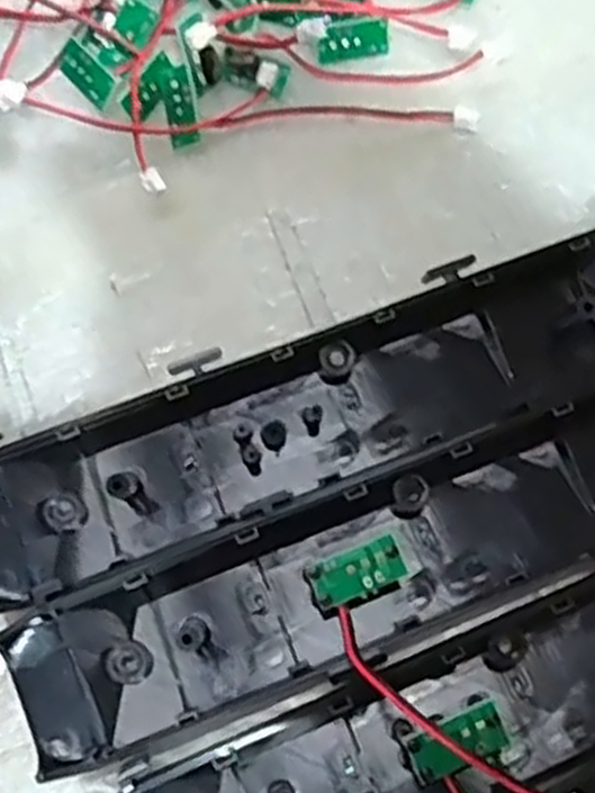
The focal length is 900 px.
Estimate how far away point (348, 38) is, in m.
0.357
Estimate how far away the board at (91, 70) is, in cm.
34.9
